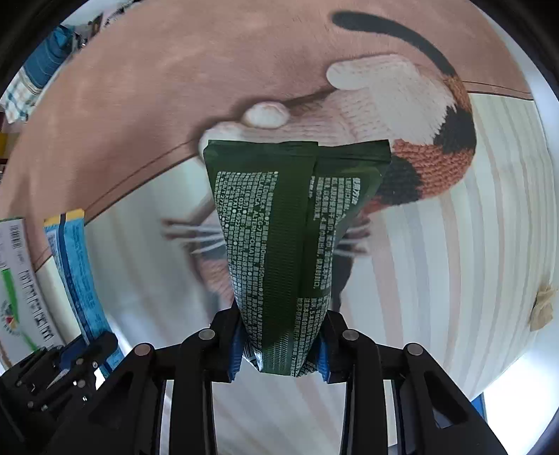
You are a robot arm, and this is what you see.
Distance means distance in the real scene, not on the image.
Measured point to point, the spot at pixel (219, 324) and the spot at pixel (309, 53) are 7 in apart.
As the crow flies, the spot at pixel (282, 308) to the spot at pixel (401, 150) is 5 in.
Comparing the spot at pixel (309, 53) and the spot at pixel (219, 324), the smaller distance from the camera belongs to the spot at pixel (219, 324).
From the lens, the spot at pixel (401, 150) is about 5 in away.
The segment joining the spot at pixel (120, 235) and the spot at pixel (412, 340) has a length of 10 in.
Relative to the camera, the spot at pixel (412, 340) is deeper than the spot at pixel (218, 325) by 2 in.
Of the spot at pixel (120, 235) and the spot at pixel (282, 308), nearest the camera position is the spot at pixel (282, 308).
